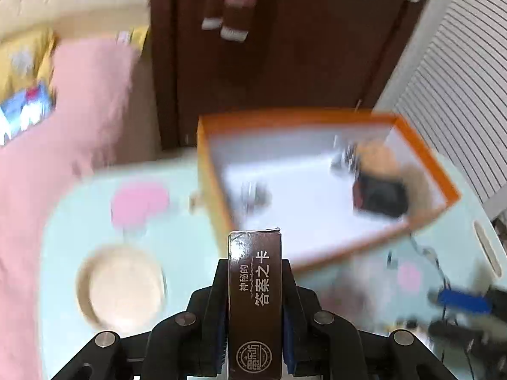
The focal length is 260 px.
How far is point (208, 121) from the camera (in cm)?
20.7
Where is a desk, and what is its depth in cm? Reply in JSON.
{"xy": [73, 223], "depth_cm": 21.0}
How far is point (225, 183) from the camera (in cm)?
25.4
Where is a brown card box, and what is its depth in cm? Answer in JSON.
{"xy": [255, 300], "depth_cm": 8.3}
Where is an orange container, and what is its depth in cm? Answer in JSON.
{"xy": [430, 167], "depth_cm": 24.6}
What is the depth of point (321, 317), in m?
0.077
